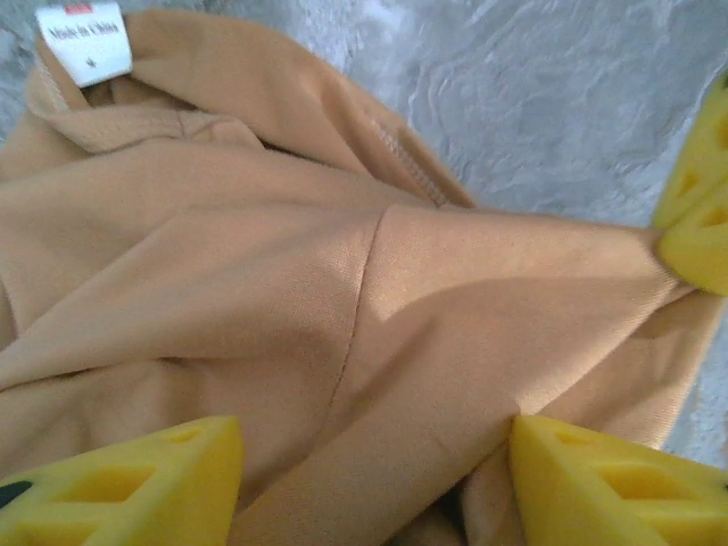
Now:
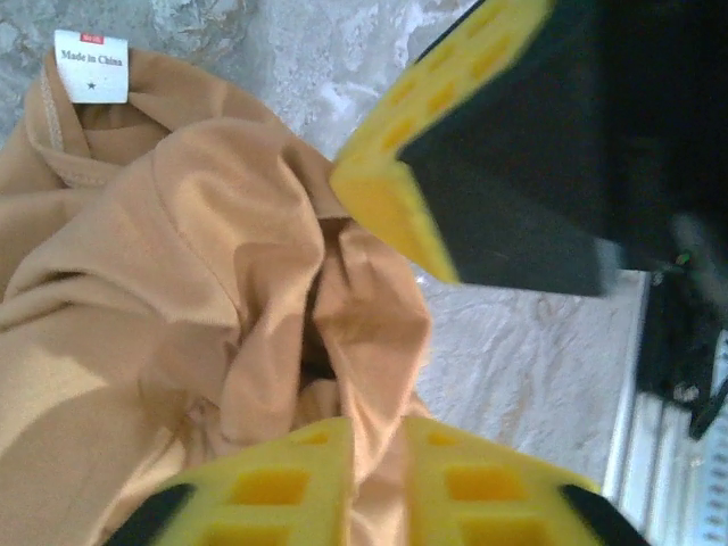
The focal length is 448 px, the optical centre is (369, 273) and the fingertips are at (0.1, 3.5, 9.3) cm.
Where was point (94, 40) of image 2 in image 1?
[82, 10]
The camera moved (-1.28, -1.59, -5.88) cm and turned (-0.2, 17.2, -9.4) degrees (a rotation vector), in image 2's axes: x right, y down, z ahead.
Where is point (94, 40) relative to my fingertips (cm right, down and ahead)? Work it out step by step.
Match in image 1: (82, 10)
Lens distortion: small
With the camera's turn undone = (82, 10) rotated by (0.2, -17.2, 9.4) degrees = (-93, -135)
Disparity in x = -93 - 94 = -187 px
Pixels from centre = -93 - 369 = -462 px
Depth = (focal length × move right - pixels from centre × move ahead) / disparity = (448 × (-1.28) - (-462) × (-5.88)) / (-187) = (-573.44 - 2716.56) / (-187) = -3290 / (-187) = 17.6 cm
Right of the camera ≈ -11.0 cm
Down from the camera ≈ -9.3 cm
Offset = (right, down, depth) - fingertips = (-11.0, -9.3, 17.6) - (0.1, 3.5, 9.3) = (-11.1, -12.8, 8.3) cm
Between the fingers? no
